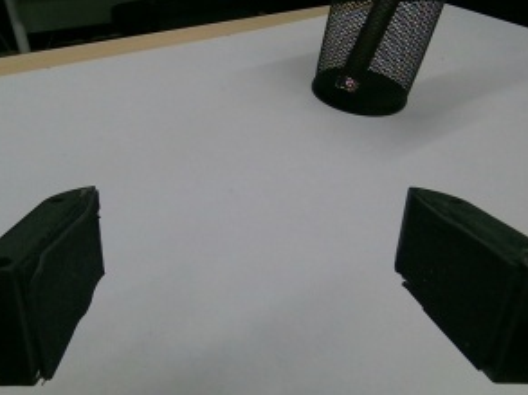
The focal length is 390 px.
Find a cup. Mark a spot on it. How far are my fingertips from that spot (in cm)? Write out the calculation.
Where the fingertips would meet: pixel (259, 216), depth ≈ 11.2 cm
Cup: pixel (379, 49), depth ≈ 28.8 cm
Forward = object depth - fingertip depth = 28.8 - 11.2 = 17.6 cm
Right of the fingertips ≈ 10.4 cm
Down from the fingertips ≈ -12.0 cm
Straight-line distance = √(forward² + right² + down²) = √(17.6² + 10.4² + (-12.0)²) = 23.7 cm
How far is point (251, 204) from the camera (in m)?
0.233
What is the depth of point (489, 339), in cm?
7.5
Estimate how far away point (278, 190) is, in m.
0.244
